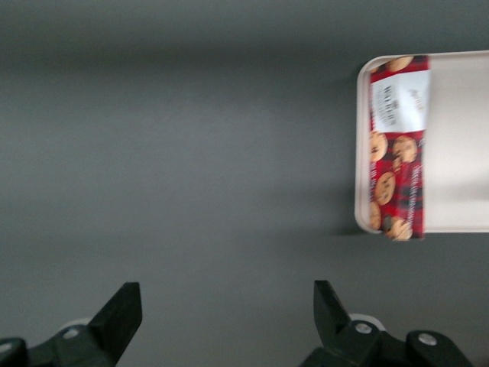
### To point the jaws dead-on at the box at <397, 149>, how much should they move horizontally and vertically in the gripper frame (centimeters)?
To aim the arm at the box at <397, 149>, jog it 23 cm right and 6 cm up.

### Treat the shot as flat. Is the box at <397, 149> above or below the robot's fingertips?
The box at <397, 149> appears above the robot's fingertips in the shot.

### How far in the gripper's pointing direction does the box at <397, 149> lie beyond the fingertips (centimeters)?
Projected onto the approach axis, the distance from the fingertips to the box at <397, 149> comes to 27 cm.

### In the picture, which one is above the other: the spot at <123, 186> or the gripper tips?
In the picture, the spot at <123, 186> is above the gripper tips.

